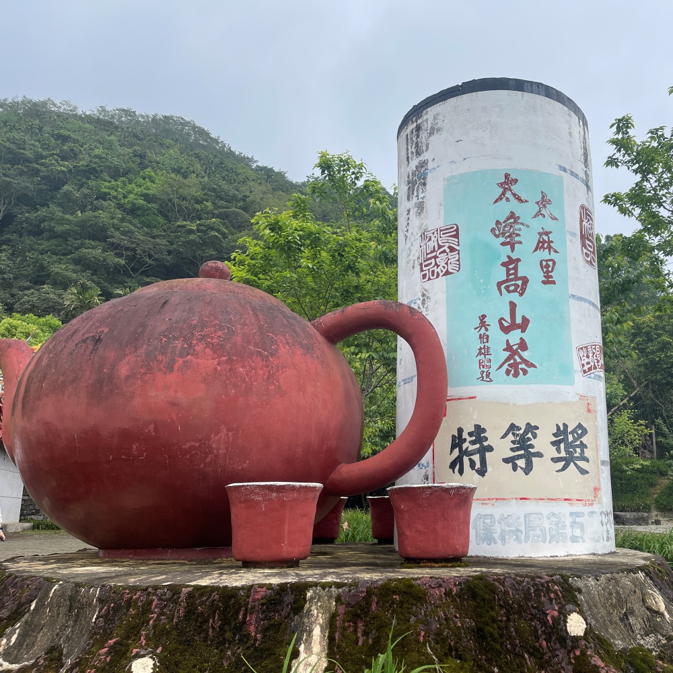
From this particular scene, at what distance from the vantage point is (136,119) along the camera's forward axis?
63.6 meters

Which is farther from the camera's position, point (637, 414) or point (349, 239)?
point (637, 414)

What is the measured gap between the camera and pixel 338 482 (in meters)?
3.86

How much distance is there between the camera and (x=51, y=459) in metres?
3.55

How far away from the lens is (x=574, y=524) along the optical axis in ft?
12.9

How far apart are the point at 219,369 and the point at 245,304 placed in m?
0.63

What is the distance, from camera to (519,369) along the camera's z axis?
413cm

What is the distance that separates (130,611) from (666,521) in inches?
898

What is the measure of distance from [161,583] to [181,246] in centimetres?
3596

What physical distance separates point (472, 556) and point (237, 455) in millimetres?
1645

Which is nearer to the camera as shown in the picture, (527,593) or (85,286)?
(527,593)

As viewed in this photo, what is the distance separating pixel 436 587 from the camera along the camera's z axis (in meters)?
2.49

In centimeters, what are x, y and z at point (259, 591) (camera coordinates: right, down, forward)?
(-29, 97, 240)

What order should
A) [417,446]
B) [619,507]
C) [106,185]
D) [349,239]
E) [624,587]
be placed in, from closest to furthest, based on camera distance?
1. [624,587]
2. [417,446]
3. [349,239]
4. [619,507]
5. [106,185]

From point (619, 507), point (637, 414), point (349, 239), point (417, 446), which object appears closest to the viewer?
point (417, 446)

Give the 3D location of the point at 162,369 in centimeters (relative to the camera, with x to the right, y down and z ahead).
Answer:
(-95, 18, 343)

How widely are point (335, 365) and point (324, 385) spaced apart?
28 cm

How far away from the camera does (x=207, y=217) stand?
38.8m

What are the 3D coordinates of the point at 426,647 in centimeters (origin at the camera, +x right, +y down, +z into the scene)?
(33, 114, 231)

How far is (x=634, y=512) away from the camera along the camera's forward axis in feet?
69.9

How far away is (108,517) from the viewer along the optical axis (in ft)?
11.7

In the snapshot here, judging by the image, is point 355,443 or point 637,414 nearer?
point 355,443

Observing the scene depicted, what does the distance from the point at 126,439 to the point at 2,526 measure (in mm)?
12567
